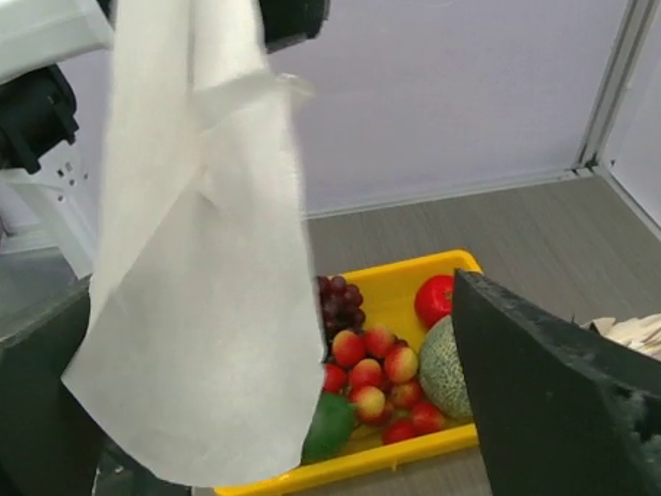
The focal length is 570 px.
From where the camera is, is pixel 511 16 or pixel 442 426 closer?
pixel 442 426

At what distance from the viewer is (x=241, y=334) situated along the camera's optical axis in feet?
0.325

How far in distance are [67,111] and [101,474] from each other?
39.4cm

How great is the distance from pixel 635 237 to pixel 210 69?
3.048 feet

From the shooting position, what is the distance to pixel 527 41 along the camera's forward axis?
857 millimetres

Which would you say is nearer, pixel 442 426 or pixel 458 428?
pixel 458 428

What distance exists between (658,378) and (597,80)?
98.5 cm

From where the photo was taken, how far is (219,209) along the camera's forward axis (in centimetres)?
8.9

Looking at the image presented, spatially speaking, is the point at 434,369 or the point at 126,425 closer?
the point at 126,425

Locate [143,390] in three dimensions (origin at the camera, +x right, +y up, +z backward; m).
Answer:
(-0.034, -0.026, -0.105)

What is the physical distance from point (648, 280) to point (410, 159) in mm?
397

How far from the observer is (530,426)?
0.334ft

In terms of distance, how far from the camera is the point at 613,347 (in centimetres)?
9.6

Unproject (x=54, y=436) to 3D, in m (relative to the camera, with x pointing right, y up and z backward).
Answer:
(-0.049, -0.034, -0.101)

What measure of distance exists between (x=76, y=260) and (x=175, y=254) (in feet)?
1.700

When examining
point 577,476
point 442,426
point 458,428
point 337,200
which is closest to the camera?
point 577,476

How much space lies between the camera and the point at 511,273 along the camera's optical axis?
829mm

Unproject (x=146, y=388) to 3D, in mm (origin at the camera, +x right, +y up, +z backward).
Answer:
(-34, -26, -104)

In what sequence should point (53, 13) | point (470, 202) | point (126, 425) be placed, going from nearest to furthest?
point (126, 425)
point (53, 13)
point (470, 202)

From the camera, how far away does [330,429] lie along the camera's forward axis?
1.869ft

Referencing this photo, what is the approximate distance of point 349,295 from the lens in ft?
2.265

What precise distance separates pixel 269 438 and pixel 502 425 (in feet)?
0.150

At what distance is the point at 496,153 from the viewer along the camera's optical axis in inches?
39.60
